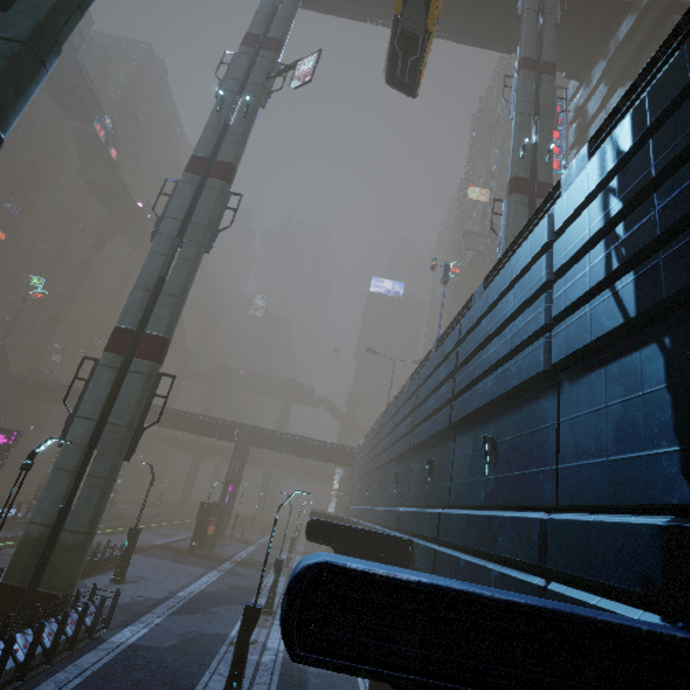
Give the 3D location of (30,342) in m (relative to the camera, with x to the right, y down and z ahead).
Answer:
(-47.44, -0.50, 67.33)

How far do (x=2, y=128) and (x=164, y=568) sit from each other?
27293mm

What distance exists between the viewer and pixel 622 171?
6.54m

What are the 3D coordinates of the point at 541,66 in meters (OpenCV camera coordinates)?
(11.36, -16.11, 24.37)

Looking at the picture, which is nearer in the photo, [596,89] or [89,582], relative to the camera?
[89,582]

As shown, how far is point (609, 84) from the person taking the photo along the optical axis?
31841 mm

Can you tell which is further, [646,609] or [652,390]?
[652,390]

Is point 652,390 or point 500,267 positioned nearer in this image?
point 652,390

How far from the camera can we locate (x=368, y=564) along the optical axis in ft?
12.6

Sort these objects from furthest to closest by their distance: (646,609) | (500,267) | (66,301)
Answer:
(66,301)
(500,267)
(646,609)

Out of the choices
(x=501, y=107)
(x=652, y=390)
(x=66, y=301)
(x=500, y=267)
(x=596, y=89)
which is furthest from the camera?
(x=501, y=107)

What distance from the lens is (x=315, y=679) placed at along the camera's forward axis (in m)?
15.4

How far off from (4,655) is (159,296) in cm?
1182

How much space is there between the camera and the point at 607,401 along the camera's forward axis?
619cm

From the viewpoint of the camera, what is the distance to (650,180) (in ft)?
19.0

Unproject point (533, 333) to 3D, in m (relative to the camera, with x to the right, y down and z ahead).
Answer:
(3.77, -0.25, 8.66)

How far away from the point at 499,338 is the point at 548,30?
84.2 feet

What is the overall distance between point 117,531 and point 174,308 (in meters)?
38.7

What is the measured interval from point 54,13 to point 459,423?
43.6 ft

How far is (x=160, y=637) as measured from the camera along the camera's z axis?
16.3 metres

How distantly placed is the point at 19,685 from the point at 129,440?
23.2ft

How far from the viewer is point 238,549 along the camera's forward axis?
44120 mm

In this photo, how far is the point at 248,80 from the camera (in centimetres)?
2251
